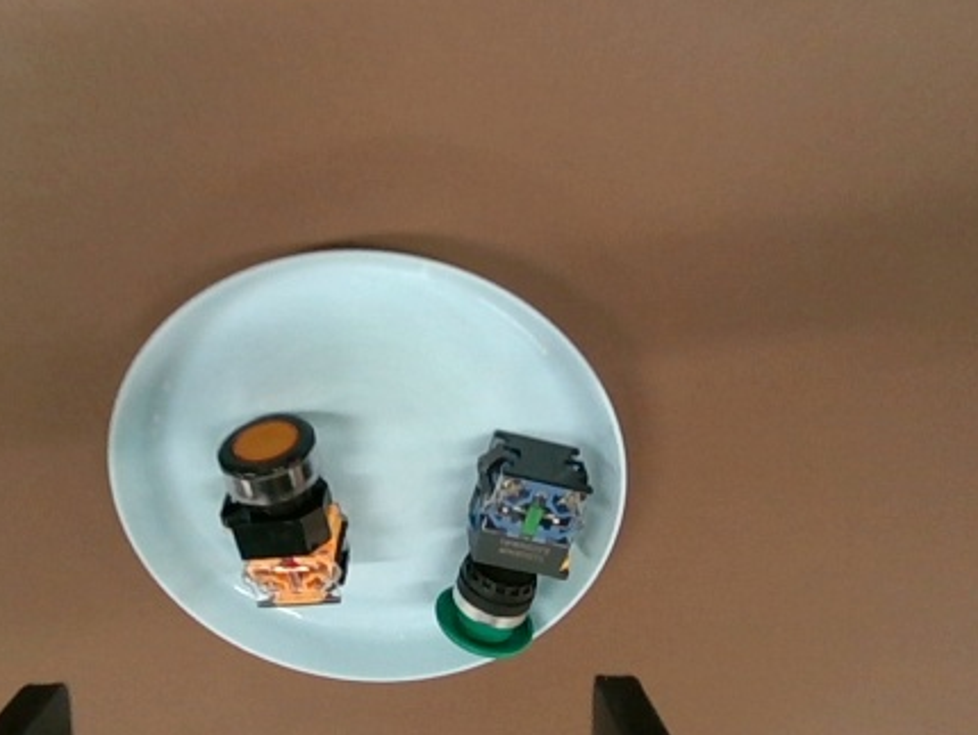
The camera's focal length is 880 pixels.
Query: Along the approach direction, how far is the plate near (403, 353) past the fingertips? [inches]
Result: 5.9 in.
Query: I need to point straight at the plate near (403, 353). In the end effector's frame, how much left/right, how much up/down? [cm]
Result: Right by 1.3 cm, up by 5.2 cm.
